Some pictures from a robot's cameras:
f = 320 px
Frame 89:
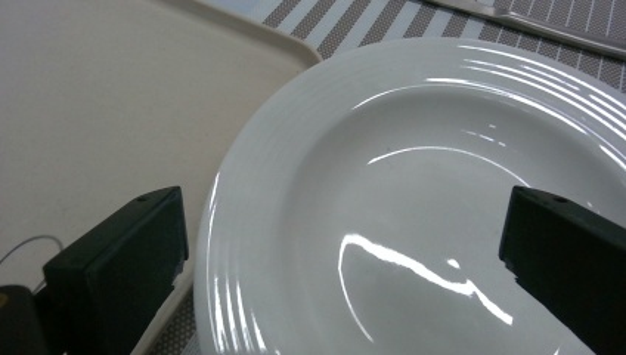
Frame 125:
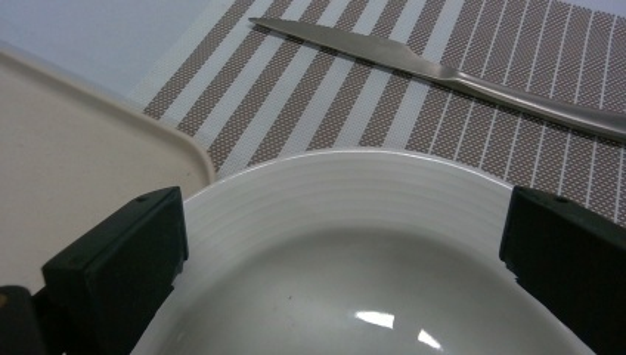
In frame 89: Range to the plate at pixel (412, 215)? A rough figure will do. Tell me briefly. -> 15 centimetres, roughly.
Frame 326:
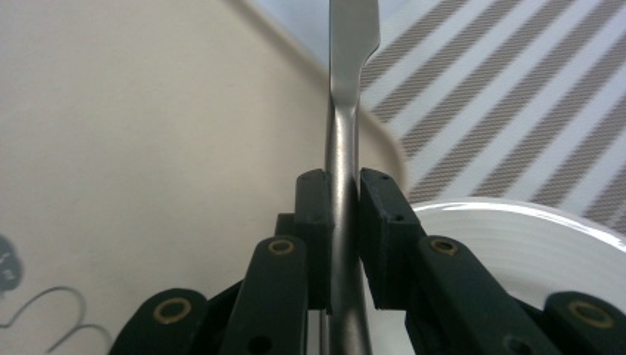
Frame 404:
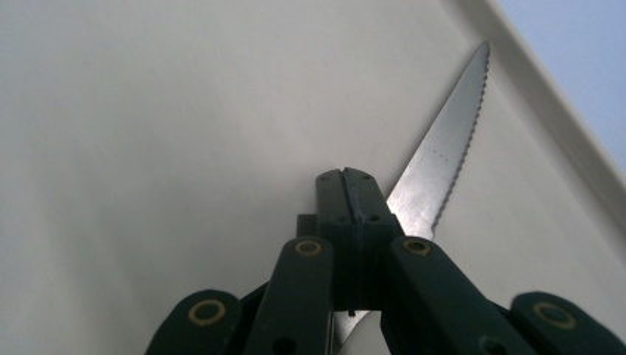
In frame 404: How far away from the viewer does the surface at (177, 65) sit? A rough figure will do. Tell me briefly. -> Estimated at 12 centimetres.
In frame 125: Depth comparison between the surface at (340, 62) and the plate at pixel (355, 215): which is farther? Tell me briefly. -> The surface at (340, 62) is deeper.
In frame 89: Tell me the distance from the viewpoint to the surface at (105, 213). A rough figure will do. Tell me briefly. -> 15 centimetres, roughly.
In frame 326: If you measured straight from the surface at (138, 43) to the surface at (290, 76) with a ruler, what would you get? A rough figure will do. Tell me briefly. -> Somewhere around 9 centimetres.
